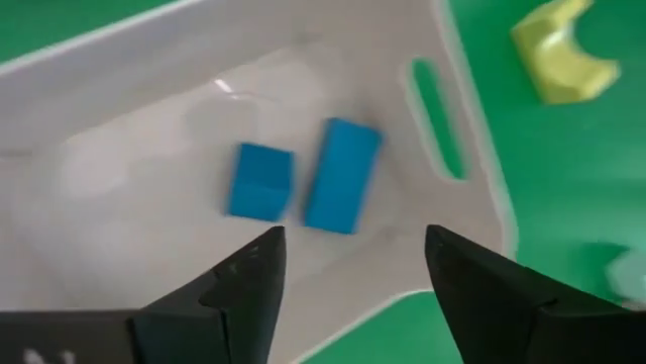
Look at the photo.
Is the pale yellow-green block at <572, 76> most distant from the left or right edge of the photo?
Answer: Left
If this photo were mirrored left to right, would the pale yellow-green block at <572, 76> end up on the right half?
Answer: No
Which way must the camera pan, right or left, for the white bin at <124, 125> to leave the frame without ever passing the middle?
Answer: Right
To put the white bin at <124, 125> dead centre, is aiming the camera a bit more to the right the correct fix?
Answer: No
